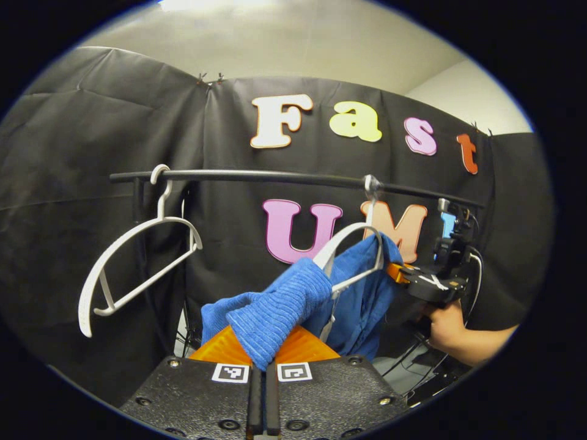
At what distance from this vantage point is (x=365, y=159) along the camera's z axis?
2.471 feet

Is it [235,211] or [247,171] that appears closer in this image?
[247,171]

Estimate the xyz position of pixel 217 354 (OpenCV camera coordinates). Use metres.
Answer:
(-0.036, 0.079, 0.072)

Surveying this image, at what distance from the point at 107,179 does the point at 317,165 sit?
2.516 feet

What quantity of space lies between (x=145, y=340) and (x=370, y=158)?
1.23 meters

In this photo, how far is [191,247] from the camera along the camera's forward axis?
38.3 cm

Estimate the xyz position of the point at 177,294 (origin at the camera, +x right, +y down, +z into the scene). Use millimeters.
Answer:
(-503, 384, 697)

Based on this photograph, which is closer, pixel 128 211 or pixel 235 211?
pixel 128 211

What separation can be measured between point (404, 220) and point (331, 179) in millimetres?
617

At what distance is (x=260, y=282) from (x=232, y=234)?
26.4 cm

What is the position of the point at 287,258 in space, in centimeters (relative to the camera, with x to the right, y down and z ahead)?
(-2.2, 17.9, 79.3)

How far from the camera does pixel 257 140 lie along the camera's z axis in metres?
0.78

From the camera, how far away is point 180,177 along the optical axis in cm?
24.1

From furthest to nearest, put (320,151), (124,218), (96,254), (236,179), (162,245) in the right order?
1. (320,151)
2. (162,245)
3. (124,218)
4. (96,254)
5. (236,179)

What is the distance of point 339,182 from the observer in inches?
11.47

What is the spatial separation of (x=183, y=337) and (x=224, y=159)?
1147 millimetres

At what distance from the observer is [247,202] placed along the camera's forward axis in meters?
0.79

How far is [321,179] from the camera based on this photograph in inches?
11.21

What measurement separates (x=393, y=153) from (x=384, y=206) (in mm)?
279

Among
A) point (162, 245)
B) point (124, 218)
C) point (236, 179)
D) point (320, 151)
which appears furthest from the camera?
point (320, 151)

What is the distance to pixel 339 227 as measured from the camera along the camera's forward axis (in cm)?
77.8

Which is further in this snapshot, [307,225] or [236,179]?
[307,225]

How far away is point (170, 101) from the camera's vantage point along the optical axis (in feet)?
1.84
